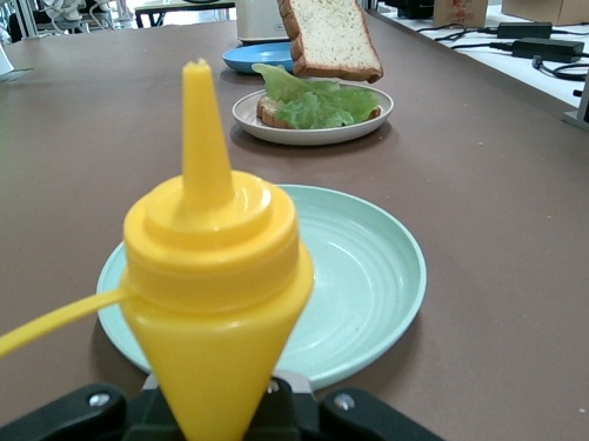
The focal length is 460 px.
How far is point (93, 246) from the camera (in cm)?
35.6
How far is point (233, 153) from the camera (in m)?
0.503
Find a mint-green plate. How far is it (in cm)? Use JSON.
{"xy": [366, 300], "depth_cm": 26.9}
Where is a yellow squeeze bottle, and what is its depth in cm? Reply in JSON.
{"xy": [216, 276], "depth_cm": 8.3}
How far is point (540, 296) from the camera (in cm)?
27.3
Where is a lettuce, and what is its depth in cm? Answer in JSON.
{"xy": [316, 104], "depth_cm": 51.6}
